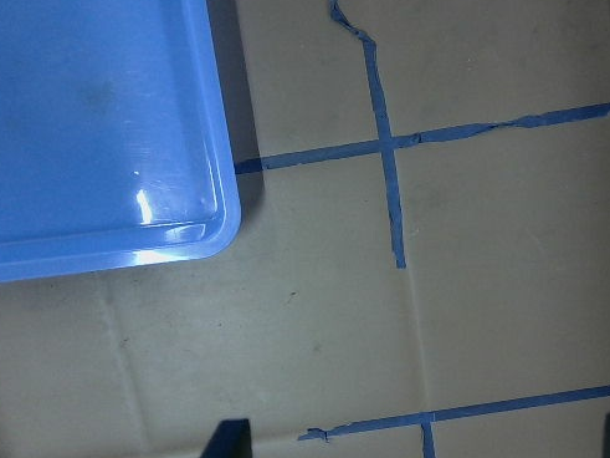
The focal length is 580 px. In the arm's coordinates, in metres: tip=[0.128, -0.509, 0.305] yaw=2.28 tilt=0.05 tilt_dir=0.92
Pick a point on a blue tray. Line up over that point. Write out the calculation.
Blue tray: at (107, 158)
Spot straight below the gripper: (393, 232)
Error right in the picture ≈ -0.221 m
Error up in the picture ≈ 0.065 m
Picture right, in the arm's axes = (cos(yaw), sin(yaw)) = (cos(2.28), sin(2.28)) = (-0.651, 0.759)
Picture up, in the arm's axes = (-sin(yaw), cos(yaw)) = (-0.759, -0.651)
Move = error right · picture right + error up · picture up = -0.221 · (-0.651, 0.759) + 0.065 · (-0.759, -0.651) = (0.095, -0.210) m
New position = tip + move = (0.128, -0.509) + (0.095, -0.210) = (0.223, -0.719) m
Length of the move = √(0.095² + (-0.210)²) = 0.230 m
Lined up before the move (within 0.02 m)? 0.230 ≥ 0.02, so no
